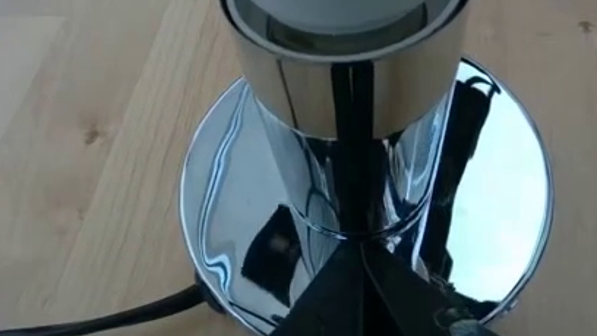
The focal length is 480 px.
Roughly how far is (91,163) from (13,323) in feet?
0.173

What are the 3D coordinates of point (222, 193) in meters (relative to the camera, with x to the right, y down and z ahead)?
(-0.021, 0.007, 0.130)

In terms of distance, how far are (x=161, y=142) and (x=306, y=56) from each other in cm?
10.5

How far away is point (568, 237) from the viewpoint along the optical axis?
0.125 metres

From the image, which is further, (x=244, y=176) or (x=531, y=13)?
(x=531, y=13)

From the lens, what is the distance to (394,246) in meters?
0.111

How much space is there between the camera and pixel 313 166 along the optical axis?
0.288ft

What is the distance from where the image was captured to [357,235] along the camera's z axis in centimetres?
10.5

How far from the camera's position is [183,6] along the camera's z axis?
19.2cm

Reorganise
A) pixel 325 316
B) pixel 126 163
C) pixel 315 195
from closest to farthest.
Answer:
1. pixel 325 316
2. pixel 315 195
3. pixel 126 163

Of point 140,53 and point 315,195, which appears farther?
point 140,53

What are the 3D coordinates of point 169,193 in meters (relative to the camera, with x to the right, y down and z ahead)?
(-0.040, 0.008, 0.149)

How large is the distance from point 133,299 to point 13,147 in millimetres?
76

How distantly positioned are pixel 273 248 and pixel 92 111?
93 mm

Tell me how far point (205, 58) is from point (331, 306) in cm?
12.6

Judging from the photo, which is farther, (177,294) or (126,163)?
(126,163)

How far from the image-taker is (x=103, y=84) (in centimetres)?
17.6

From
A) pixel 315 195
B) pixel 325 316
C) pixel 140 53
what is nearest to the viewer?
pixel 325 316

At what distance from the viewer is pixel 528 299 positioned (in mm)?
119

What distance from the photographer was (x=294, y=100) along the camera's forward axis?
7.4 centimetres

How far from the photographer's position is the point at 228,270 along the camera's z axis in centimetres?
12.0

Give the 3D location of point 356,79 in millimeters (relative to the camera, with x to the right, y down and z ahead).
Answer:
(8, -13, 68)

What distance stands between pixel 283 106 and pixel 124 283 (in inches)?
3.43
